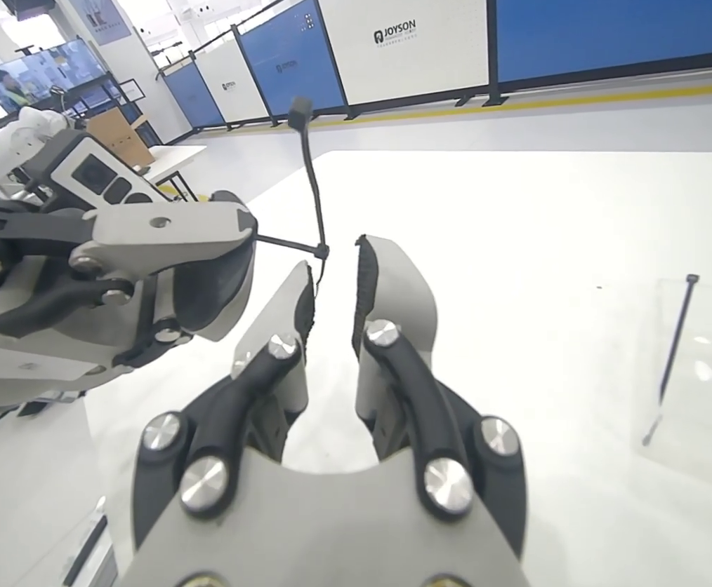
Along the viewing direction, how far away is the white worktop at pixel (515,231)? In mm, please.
around 323 mm
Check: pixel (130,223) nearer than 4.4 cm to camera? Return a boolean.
false
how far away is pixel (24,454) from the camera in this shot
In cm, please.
around 129 cm
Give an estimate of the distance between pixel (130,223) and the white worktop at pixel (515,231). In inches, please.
around 13 in
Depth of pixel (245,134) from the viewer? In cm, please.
around 366 cm
